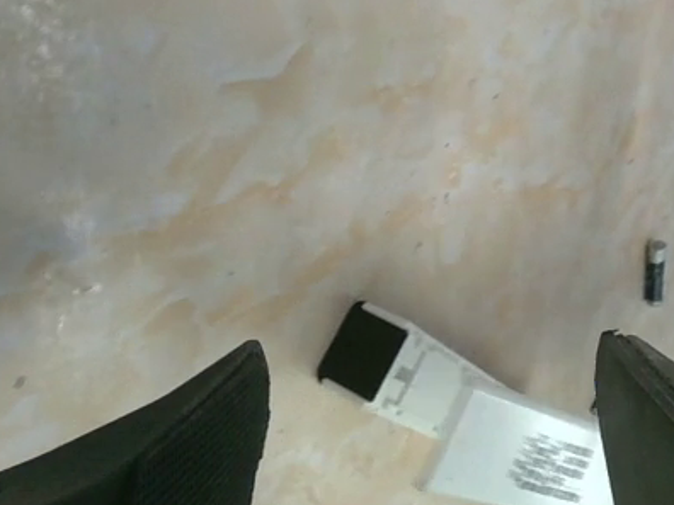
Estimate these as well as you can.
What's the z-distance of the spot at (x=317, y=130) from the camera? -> 20cm
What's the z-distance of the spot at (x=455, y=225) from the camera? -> 26cm
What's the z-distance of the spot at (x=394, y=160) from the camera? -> 23cm
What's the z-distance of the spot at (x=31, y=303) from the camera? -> 16cm
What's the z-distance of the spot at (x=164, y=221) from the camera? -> 18cm
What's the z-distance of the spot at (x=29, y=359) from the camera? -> 17cm
